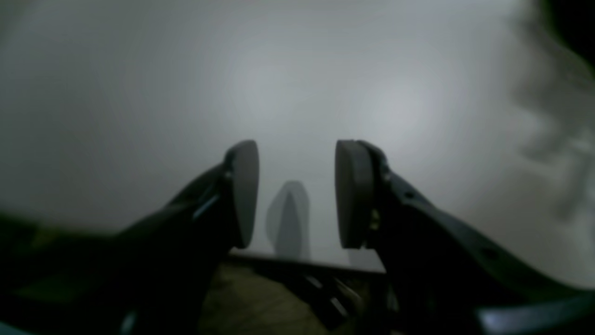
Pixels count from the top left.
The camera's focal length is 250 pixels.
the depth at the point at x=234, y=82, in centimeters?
16.7 cm
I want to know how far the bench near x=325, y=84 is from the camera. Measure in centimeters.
16.8 cm
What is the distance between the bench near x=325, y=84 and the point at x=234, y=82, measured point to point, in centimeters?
6.0 cm
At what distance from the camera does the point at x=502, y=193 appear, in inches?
6.4 in
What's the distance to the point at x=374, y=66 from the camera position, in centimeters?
16.9 cm
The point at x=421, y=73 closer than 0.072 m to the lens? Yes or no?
No
